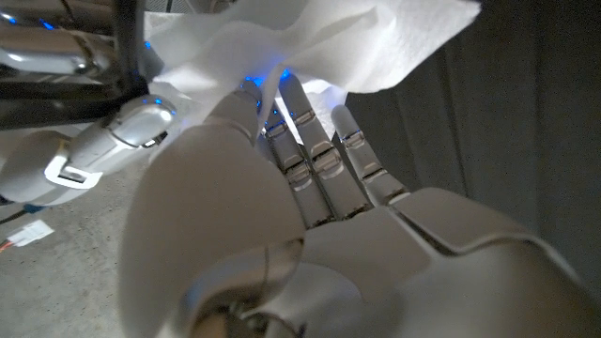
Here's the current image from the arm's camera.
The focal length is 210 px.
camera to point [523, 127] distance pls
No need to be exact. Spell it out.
three hundred forty-nine millimetres
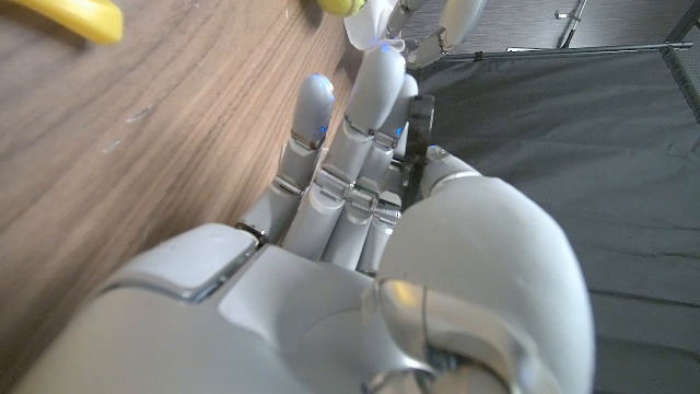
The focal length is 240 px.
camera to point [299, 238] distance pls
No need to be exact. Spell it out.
ninety-eight millimetres
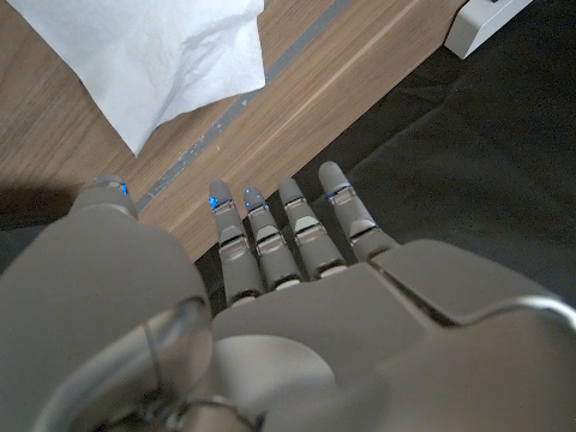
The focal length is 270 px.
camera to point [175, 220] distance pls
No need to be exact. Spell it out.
three hundred eighty-one millimetres
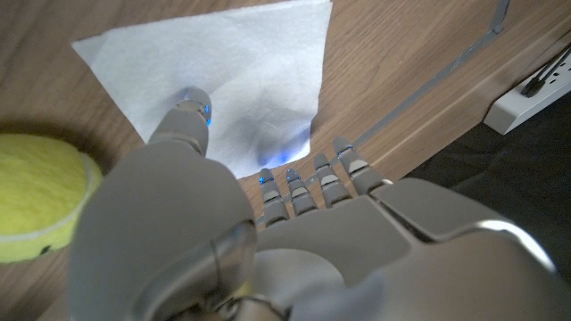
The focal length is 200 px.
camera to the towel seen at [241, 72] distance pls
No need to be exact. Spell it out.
one hundred forty-four millimetres
